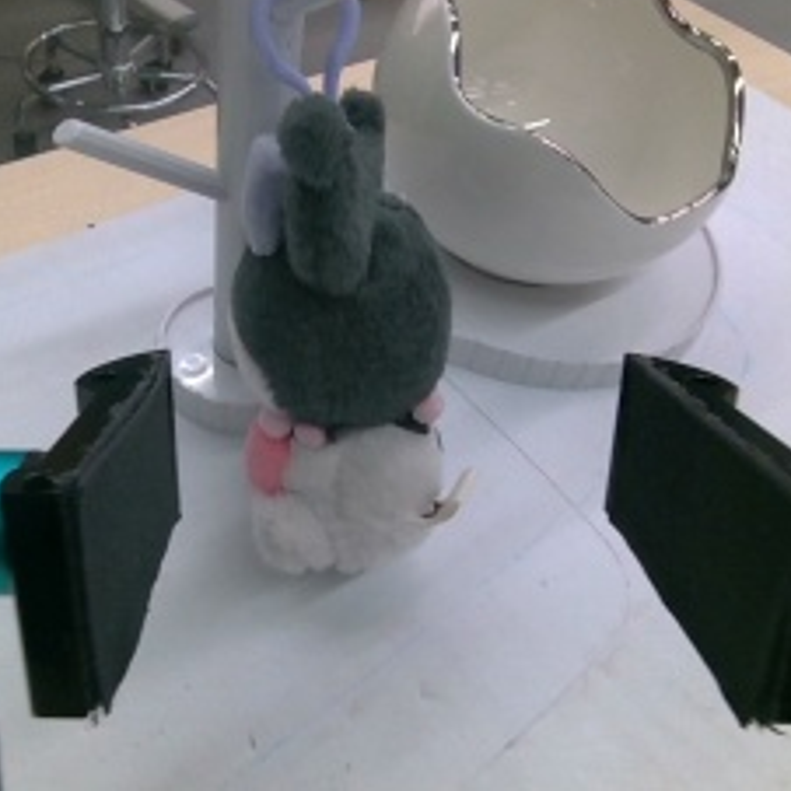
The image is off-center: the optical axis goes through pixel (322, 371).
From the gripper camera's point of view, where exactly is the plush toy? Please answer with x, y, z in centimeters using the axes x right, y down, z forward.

(0.4, -1.5, 17.0)

